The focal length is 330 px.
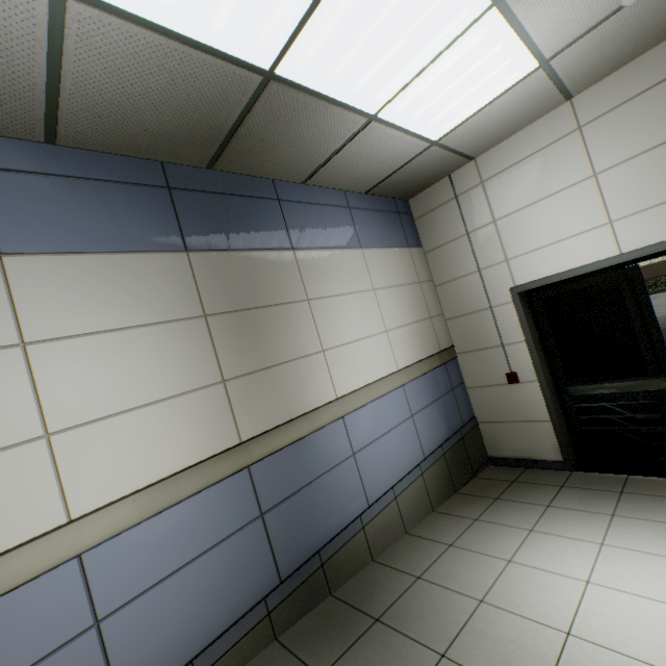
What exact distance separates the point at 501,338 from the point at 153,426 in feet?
12.9

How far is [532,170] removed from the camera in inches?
145

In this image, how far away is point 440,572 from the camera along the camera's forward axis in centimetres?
260

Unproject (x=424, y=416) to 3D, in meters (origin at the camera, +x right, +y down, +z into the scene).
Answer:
(1.07, 0.99, 3.92)

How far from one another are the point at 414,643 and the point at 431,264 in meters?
4.03

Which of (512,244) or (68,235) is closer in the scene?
(68,235)

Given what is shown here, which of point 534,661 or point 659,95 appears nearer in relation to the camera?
point 534,661

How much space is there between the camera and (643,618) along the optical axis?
1.87 m

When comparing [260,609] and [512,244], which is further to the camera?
[512,244]

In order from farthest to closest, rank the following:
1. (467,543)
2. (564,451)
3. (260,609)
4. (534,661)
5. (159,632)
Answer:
1. (564,451)
2. (467,543)
3. (260,609)
4. (159,632)
5. (534,661)

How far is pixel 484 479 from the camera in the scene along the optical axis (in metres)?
4.19

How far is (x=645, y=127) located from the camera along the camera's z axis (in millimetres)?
3010

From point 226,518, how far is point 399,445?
1.91 m

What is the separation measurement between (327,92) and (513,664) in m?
3.57

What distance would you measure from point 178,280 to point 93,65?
120cm

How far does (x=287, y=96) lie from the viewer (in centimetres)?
221

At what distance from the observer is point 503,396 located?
4.36 metres

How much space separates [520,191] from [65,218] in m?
4.25

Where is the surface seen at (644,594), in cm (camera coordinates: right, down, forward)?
(189, 159, 202)

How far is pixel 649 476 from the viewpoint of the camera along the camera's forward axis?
3.43 meters

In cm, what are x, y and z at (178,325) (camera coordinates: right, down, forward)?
(-107, -5, 231)

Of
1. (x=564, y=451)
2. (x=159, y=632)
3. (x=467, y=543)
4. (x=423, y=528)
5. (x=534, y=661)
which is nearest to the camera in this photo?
(x=534, y=661)

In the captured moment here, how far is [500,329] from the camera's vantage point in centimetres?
422
